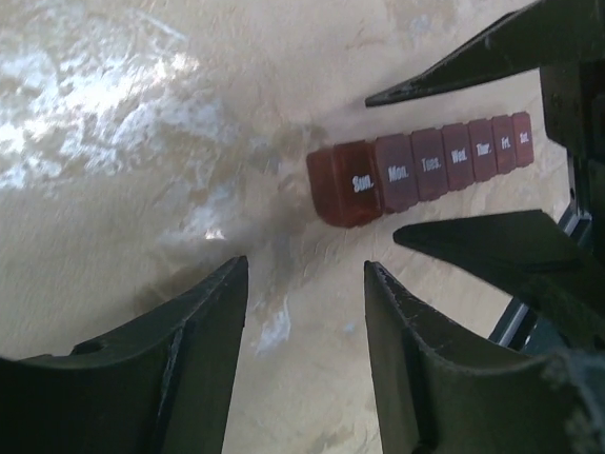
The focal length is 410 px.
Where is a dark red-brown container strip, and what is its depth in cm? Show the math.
Pixel: (397, 175)
Opposite edges: (390, 135), (402, 211)
Span in the image = √((402 − 390)² + (211 − 135)²) = 77 px
Physical span ≈ 4.0 cm
Depth = focal length × physical span ÷ span in the image = 410 × 4.0 ÷ 77 = 21.3 cm
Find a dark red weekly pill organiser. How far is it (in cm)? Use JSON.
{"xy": [364, 180], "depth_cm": 19.7}
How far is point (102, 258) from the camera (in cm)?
14.8
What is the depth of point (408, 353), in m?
0.08
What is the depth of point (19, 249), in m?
0.13
